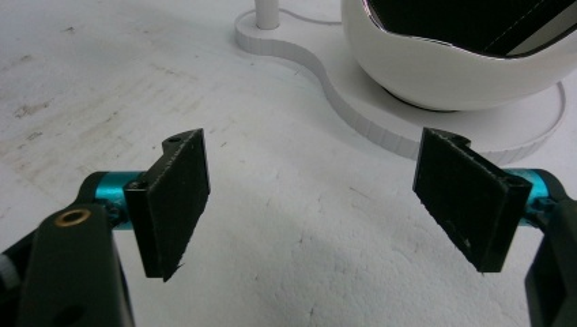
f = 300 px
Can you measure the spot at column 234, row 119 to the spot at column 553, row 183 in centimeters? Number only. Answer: 17
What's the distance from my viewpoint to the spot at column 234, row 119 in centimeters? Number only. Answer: 20
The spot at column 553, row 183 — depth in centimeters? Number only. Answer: 8
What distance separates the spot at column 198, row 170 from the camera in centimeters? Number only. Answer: 10
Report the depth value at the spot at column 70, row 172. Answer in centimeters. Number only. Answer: 18
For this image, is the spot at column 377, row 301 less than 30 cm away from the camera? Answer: Yes
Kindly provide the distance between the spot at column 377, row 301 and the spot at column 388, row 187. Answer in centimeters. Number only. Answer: 6
